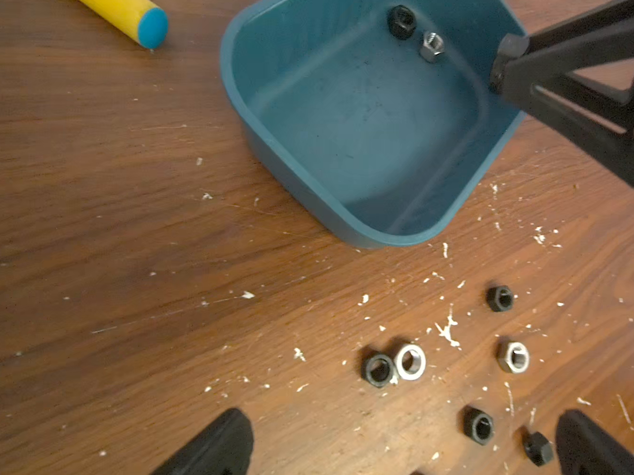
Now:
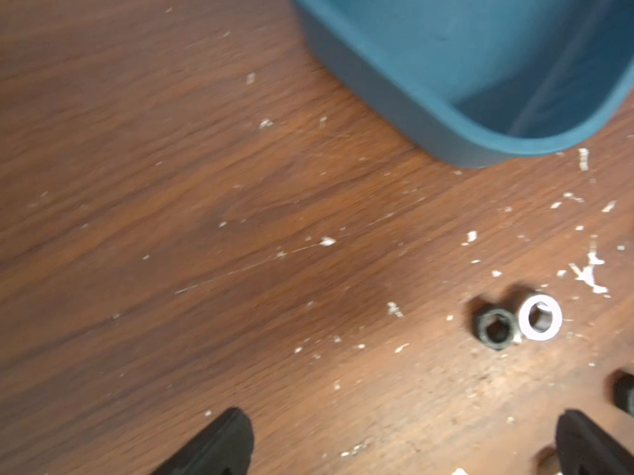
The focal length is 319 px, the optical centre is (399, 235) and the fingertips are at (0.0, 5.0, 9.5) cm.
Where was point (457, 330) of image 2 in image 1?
[349, 373]
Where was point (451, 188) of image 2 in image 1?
[352, 261]
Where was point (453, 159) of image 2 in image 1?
[352, 242]
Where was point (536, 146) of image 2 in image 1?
[398, 240]
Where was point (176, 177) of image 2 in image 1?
[114, 230]
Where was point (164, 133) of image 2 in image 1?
[110, 193]
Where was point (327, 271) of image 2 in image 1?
[244, 320]
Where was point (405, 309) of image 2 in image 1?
[308, 354]
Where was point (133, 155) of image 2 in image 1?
[73, 206]
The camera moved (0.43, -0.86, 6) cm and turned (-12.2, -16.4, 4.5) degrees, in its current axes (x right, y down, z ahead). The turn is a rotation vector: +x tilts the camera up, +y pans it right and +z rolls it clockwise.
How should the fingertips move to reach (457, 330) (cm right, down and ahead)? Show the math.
Same point in image 1: (349, 373)
Lens distortion: small, but non-square pixels can throw off triangulation
Depth by eye ≈ 17.8 cm
Right of the camera ≈ 3.2 cm
Down from the camera ≈ 4.9 cm
Offset = (right, down, depth) - fingertips = (3.2, 4.9, 17.8) - (0.0, 5.0, 9.5) = (3.2, -0.1, 8.3) cm
Would closing now pinch that exact spot? no
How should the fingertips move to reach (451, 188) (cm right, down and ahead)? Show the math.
Same point in image 1: (352, 261)
Lens distortion: small
With the camera's turn undone = (352, 261) rotated by (12.2, 16.4, -4.5) degrees = (444, 192)
Parallax in x = 444 - 451 = -7 px, too small to triangulate
Depth by eye ≈ 18.0 cm
Right of the camera ≈ 2.9 cm
Down from the camera ≈ -2.4 cm
Offset = (right, down, depth) - fingertips = (2.9, -2.4, 18.0) - (0.0, 5.0, 9.5) = (2.9, -7.4, 8.5) cm
Would closing now pinch that exact spot? no
